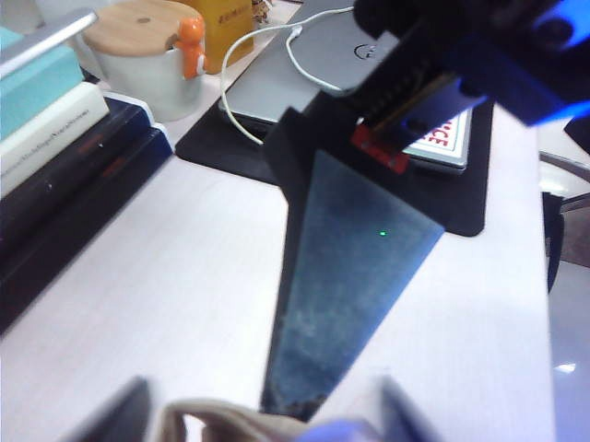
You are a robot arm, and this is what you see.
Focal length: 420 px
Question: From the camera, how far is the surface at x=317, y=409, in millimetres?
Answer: It's 88mm away.

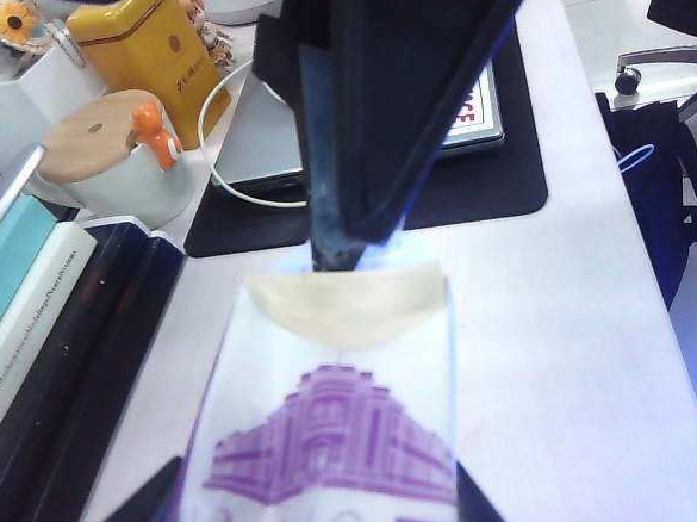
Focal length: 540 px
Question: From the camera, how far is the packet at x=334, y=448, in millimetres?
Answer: It's 90mm away.

